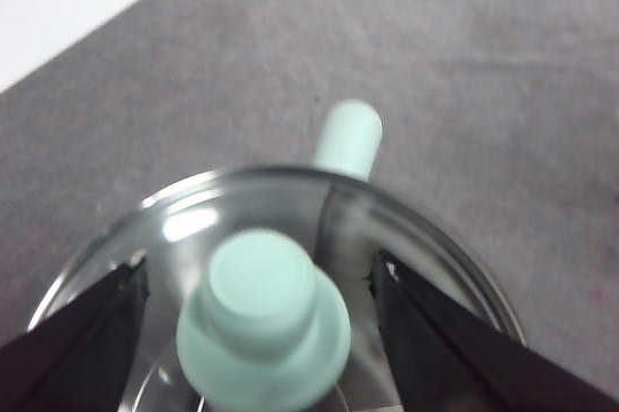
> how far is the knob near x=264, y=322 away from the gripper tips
roughly 17 millimetres
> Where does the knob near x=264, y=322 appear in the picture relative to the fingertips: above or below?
below
